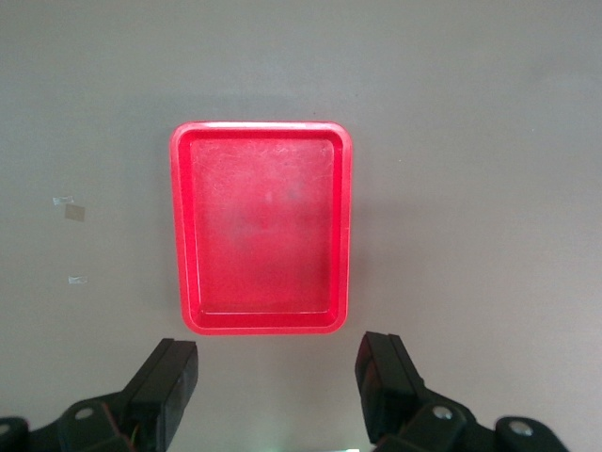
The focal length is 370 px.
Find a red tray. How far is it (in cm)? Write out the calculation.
Pixel: (262, 227)
Edges: (261, 122), (261, 333)
Size in the image = 333 − 122 = 211 px
True size ≈ 32.9 cm
Depth = focal length × true size / size in the image = 370 × 32.9 / 211 = 57.7 cm
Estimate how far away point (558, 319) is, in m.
0.63
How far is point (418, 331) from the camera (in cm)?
62.8
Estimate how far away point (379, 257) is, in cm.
59.7
